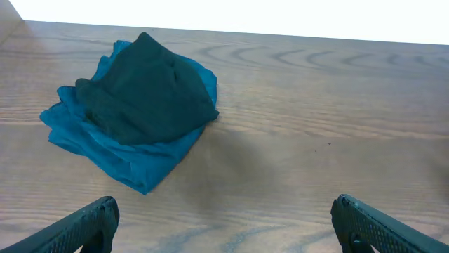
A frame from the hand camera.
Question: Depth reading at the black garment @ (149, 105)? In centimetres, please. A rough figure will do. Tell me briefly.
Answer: 40 cm or so.

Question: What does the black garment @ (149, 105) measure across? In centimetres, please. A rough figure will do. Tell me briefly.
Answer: Roughly 20 cm.

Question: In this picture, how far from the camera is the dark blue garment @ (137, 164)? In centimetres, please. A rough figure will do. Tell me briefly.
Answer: About 36 cm.

